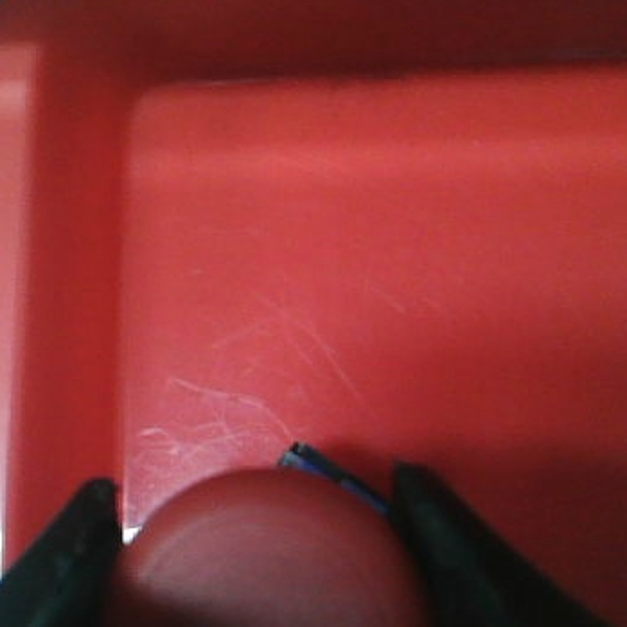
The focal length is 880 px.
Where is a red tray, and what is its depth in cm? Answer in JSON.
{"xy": [541, 232], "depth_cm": 18.4}
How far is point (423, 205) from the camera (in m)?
0.188
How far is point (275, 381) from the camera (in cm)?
18.3
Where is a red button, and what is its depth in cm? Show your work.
Position in the image: (273, 611)
Edge pixels: (110, 610), (426, 610)
Size in pixels = 426 − 110 = 316 px
Real size ≈ 3.3 cm
Distance from the camera = focal length × real size ÷ size in pixels = 880 × 3.3 ÷ 316 = 9.2 cm
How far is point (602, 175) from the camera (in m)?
0.185
